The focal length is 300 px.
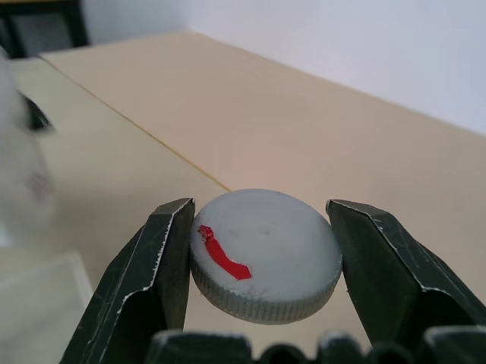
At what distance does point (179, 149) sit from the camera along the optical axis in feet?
1.251

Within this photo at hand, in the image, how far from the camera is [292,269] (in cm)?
8.0

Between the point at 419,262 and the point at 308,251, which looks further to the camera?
the point at 308,251

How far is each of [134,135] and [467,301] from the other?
0.406 metres

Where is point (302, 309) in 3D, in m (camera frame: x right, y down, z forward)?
(0.016, 0.032, 0.075)

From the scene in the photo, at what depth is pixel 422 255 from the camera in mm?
63

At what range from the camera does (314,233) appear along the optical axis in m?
0.094

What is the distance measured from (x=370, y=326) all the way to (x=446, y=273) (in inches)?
0.91

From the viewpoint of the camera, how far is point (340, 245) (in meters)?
0.090

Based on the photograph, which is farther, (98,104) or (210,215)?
(98,104)

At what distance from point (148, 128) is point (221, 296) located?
37.8 cm

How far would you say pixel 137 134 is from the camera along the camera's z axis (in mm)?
409

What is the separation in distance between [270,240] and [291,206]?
2.0 centimetres

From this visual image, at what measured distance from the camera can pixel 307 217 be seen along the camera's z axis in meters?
0.100

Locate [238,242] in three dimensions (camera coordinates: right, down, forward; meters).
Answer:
(0.000, 0.018, 0.086)

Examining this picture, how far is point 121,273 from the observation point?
0.203 ft

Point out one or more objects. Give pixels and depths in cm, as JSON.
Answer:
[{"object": "lid", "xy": [265, 254], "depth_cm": 8.3}]

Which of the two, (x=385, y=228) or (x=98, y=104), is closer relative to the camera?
(x=385, y=228)
